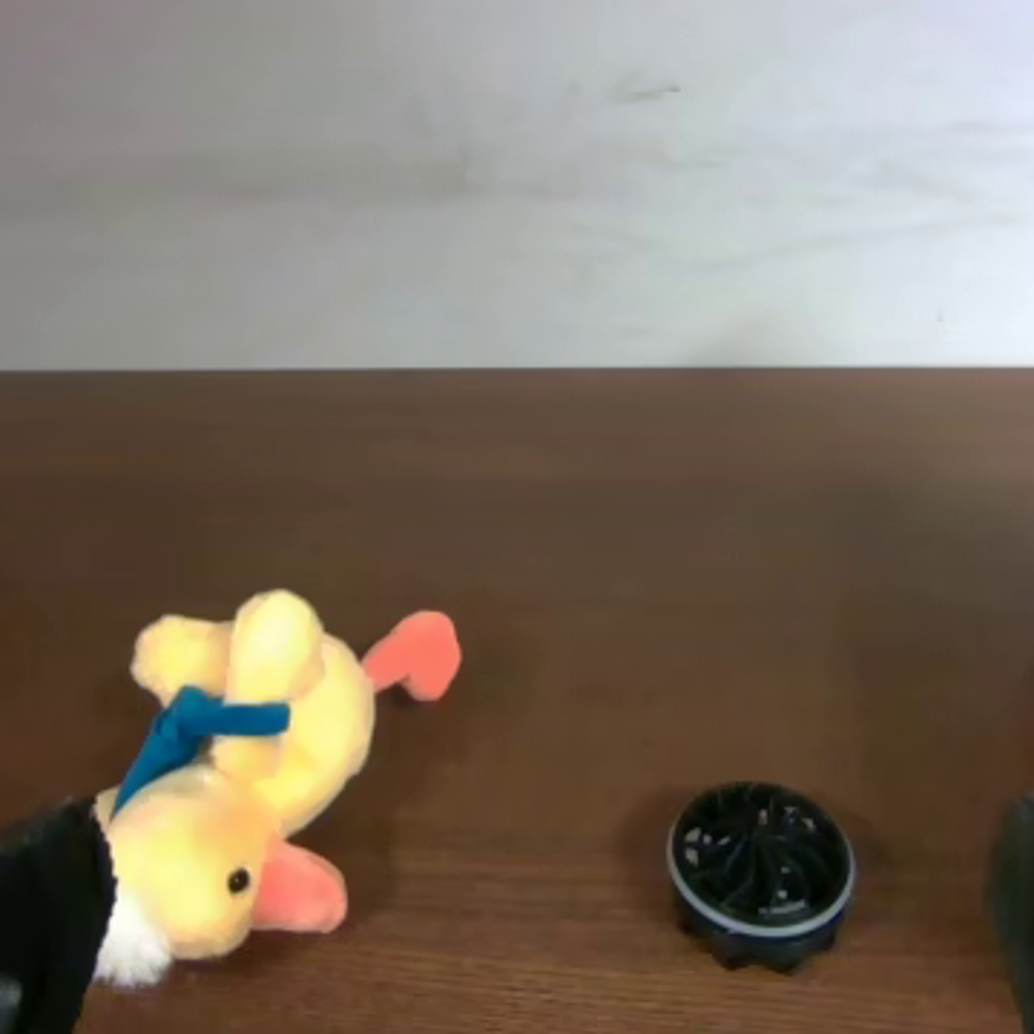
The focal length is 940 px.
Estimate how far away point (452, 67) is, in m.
0.544
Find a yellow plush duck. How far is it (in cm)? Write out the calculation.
Position in the image: (259, 685)
Edge pixels: (224, 951), (309, 608)
Size in pixels = √((309 - 224)² + (951 - 608)²) = 353 px
True size ≈ 9.8 cm
Depth = focal length · true size / size in pixels = 940 · 9.8 / 353 = 26.1 cm
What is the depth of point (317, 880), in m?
0.270
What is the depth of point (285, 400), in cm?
61.1
